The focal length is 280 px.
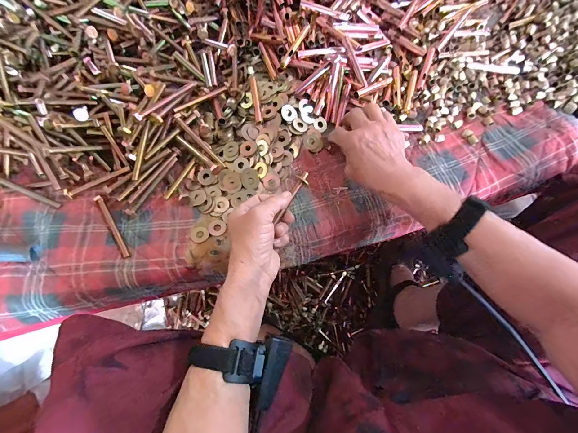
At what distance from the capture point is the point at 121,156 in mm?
405

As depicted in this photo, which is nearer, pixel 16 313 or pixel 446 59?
pixel 16 313

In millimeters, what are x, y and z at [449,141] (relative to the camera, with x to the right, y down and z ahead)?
(244, -114, 419)

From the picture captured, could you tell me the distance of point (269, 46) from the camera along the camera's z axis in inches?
17.87

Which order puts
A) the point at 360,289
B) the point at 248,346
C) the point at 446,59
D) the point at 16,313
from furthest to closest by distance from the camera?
1. the point at 360,289
2. the point at 446,59
3. the point at 16,313
4. the point at 248,346

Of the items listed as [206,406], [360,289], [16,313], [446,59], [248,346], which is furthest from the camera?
[360,289]

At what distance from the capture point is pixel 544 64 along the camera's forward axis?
0.447 metres

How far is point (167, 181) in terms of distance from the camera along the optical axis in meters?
0.418

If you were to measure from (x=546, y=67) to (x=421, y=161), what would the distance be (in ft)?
0.887

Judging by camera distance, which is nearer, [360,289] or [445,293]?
[445,293]

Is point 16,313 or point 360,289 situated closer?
point 16,313

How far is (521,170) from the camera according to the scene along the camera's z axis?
38.9cm

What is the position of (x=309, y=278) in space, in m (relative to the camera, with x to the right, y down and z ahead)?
(0.052, 0.159, 0.701)

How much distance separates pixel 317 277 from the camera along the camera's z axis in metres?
0.704

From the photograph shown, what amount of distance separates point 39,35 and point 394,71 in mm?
596

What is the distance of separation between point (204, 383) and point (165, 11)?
2.064 feet

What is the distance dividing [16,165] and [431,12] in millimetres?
729

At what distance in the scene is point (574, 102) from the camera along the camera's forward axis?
0.419m

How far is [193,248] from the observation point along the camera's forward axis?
0.376m

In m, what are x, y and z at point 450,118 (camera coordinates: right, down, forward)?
(0.253, -0.154, 0.431)

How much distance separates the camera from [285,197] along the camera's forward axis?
1.084 ft

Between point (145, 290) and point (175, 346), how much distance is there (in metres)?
0.127

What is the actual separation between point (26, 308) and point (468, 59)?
74.2cm
